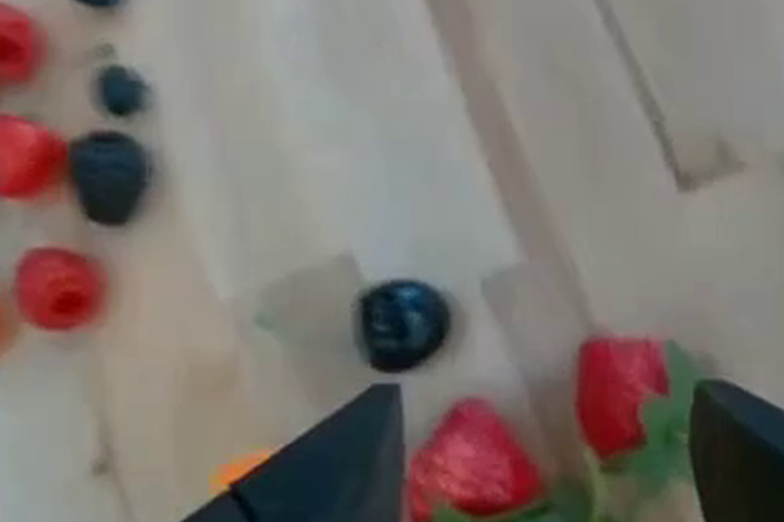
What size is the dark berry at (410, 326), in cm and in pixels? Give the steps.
True size ≈ 2.3 cm
Edge pixels: (356, 326), (449, 326)
Size in the image = 449 - 356 = 93 px
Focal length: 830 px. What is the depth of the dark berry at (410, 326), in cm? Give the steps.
Depth = focal length × true size / size in the image = 830 × 2.3 / 93 = 20.5 cm
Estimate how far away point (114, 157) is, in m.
0.227
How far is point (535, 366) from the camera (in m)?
0.218
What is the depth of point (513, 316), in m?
0.220
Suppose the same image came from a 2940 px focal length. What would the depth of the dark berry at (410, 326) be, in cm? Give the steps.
Depth = focal length × true size / size in the image = 2940 × 2.3 / 93 = 72.7 cm
